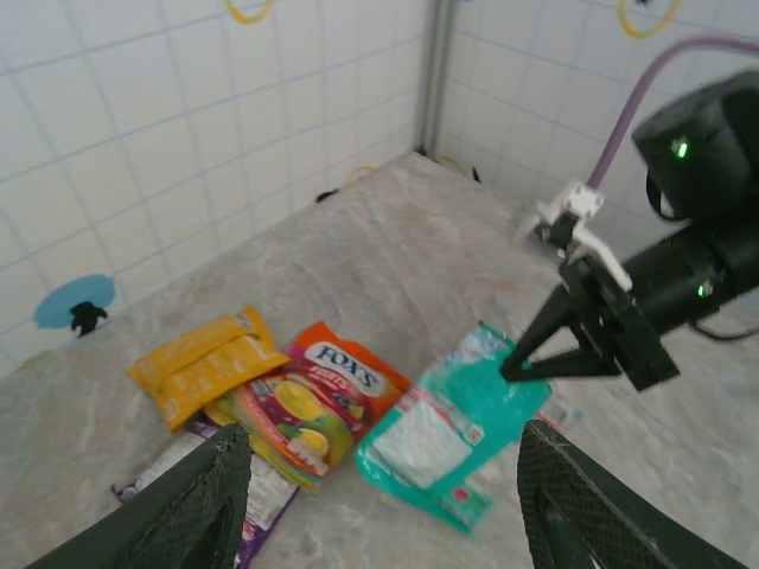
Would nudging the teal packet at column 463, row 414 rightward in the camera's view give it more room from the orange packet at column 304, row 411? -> yes
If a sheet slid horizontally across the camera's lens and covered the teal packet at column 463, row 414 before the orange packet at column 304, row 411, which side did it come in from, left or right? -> right
